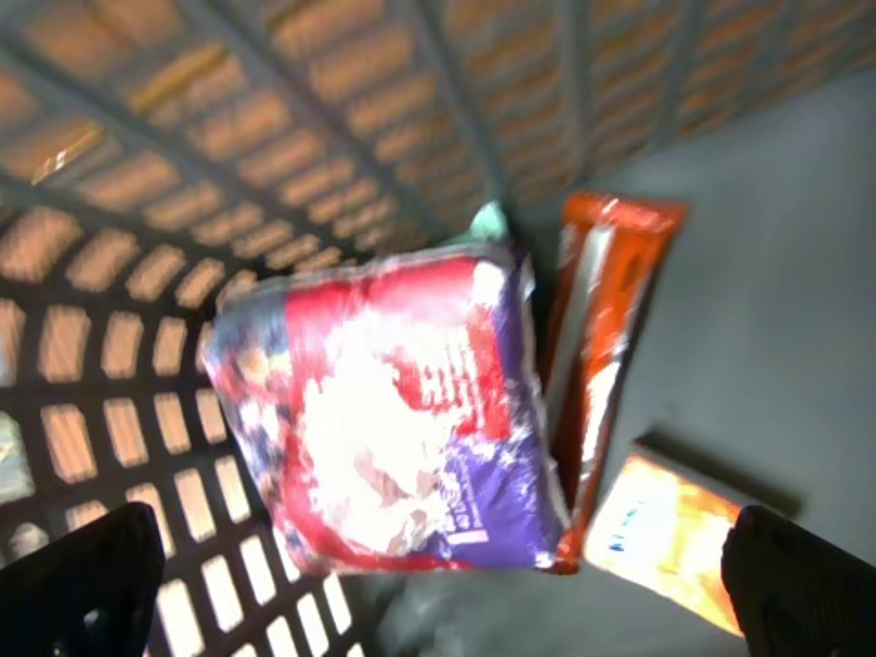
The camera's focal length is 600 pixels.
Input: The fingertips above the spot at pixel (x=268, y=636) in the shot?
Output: Yes.
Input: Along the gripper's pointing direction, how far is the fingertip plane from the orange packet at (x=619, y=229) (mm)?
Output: About 193 millimeters.
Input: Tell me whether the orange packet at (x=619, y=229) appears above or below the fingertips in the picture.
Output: In the picture, the orange packet at (x=619, y=229) is above the fingertips.
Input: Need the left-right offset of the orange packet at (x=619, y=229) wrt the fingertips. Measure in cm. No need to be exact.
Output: Approximately 8 centimeters to the right.
